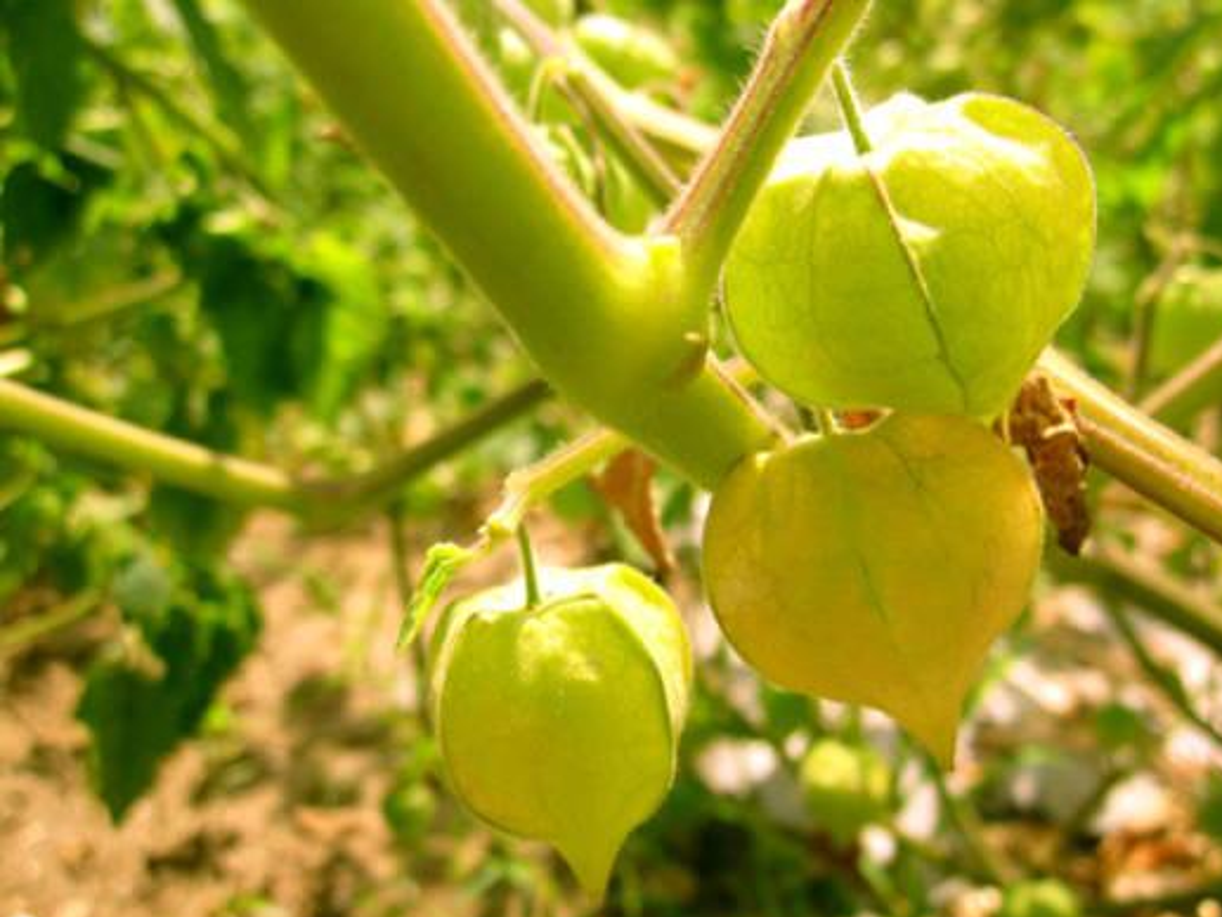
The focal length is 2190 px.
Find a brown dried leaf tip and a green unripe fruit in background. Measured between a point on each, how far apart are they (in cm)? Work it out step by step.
Brown dried leaf tip: pixel (1053, 457), depth ≈ 21.1 cm
Green unripe fruit in background: pixel (918, 256), depth ≈ 19.6 cm
Gap across the image ≈ 2.3 cm
Depth gap = 21.1 - 19.6 = 1.5 cm
Total distance = √(gap across the image² + depth gap²) = √(2.3² + 1.5²) = 2.7 cm
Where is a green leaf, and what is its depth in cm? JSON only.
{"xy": [169, 693], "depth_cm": 39.0}
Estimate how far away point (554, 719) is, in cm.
22.1
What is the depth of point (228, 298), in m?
0.39
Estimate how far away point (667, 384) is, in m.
0.20
